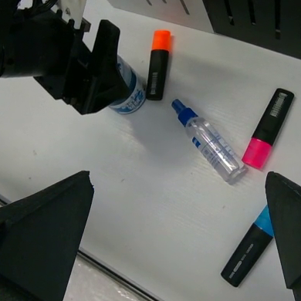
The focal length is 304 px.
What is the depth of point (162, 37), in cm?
44.0
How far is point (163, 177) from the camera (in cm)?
40.7
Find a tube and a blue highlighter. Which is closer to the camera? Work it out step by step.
Tube: pixel (210, 142), depth ≈ 38.1 cm
Blue highlighter: pixel (251, 245), depth ≈ 34.4 cm
Comparison: 34.4 < 38.1
Closer to the camera: blue highlighter
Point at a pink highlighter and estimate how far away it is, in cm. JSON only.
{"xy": [269, 130], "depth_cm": 36.6}
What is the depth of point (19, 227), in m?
0.087
